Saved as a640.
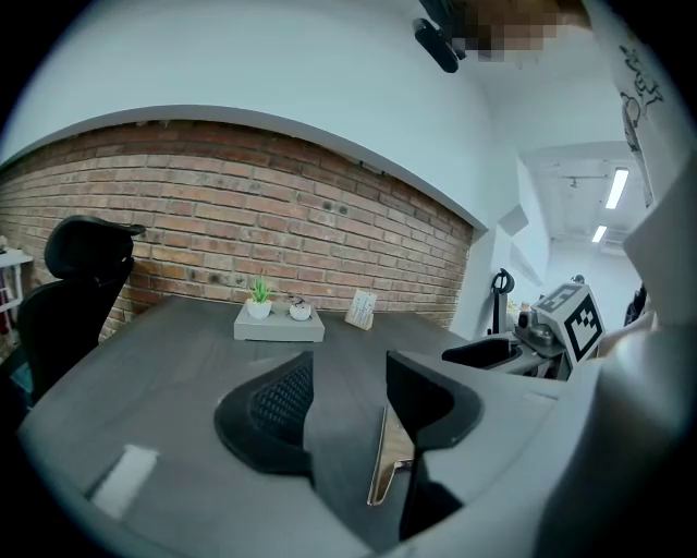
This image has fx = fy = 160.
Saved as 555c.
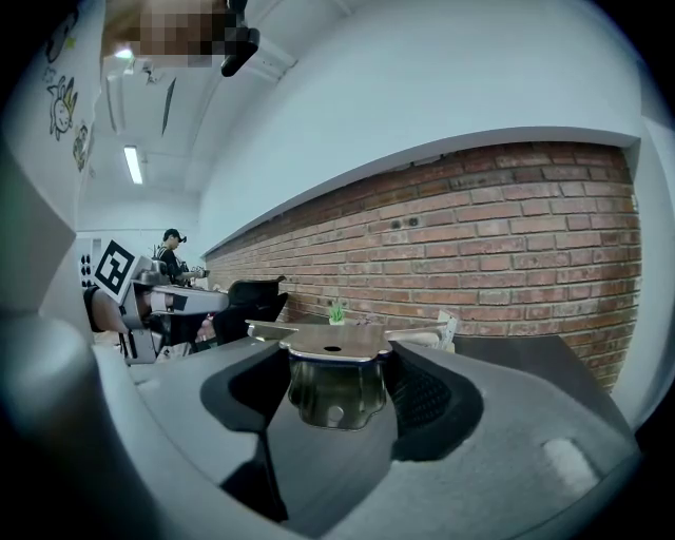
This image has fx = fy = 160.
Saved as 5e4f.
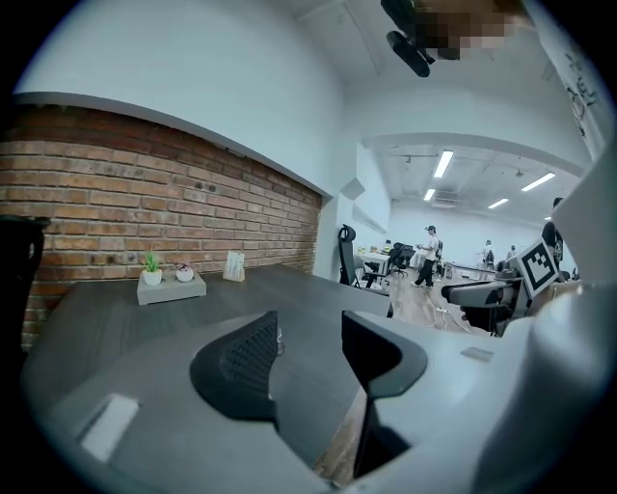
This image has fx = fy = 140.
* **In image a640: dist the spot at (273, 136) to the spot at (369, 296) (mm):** 732
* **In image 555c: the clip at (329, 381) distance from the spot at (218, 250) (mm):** 3022
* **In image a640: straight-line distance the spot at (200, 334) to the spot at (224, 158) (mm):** 597
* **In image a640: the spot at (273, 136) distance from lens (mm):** 490
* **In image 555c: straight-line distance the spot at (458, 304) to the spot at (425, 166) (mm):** 530
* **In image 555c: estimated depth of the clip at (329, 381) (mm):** 85
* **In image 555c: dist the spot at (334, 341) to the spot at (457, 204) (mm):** 618
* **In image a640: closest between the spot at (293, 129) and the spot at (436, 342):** spot at (293, 129)
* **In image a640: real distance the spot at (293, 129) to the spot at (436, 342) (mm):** 941
